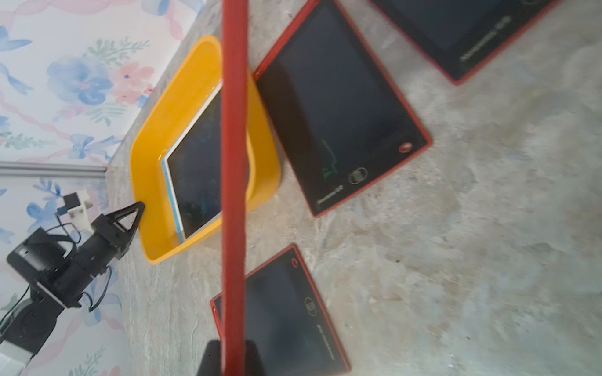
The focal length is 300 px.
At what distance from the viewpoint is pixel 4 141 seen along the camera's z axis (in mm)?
647

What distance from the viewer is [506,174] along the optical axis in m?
0.275

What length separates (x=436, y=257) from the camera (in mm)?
306

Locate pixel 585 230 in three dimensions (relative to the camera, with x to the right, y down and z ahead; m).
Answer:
(0.189, 0.028, 0.251)

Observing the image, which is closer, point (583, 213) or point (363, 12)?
point (583, 213)

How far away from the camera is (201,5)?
0.560 m

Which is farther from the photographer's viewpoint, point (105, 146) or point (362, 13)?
point (105, 146)

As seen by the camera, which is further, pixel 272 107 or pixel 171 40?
pixel 171 40

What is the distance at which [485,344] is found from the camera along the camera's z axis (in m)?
0.285

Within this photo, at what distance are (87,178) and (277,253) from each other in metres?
0.856

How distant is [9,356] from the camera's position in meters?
0.364

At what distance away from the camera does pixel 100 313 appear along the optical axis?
817 millimetres

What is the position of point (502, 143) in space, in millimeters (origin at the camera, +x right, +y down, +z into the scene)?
(154, -33, 276)

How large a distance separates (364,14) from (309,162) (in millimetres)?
162

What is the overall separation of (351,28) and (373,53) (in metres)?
0.042

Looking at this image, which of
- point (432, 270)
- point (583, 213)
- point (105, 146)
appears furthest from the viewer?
point (105, 146)

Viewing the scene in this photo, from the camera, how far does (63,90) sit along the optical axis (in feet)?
1.954

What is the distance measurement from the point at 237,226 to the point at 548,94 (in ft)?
0.924

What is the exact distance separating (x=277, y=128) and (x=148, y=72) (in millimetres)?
445

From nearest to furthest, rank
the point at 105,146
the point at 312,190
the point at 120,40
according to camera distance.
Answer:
1. the point at 312,190
2. the point at 120,40
3. the point at 105,146

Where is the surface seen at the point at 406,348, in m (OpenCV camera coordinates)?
(0.099, 0.148, 0.322)

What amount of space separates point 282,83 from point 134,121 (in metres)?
0.569

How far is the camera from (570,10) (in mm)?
255
